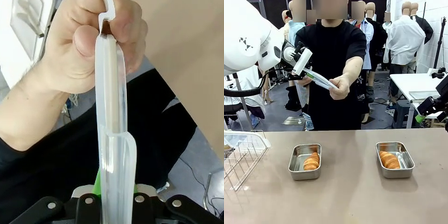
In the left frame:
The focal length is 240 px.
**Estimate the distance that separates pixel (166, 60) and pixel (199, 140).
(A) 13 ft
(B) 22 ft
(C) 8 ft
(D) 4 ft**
(D)

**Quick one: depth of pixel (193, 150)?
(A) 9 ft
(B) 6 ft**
(B)

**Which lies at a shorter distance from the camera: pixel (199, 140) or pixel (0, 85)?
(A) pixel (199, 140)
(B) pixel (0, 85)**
(A)

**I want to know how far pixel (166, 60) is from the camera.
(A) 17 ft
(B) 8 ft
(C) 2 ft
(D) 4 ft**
(C)

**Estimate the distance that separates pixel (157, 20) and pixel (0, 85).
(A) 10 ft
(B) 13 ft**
(A)

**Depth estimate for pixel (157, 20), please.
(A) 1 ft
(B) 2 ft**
(B)

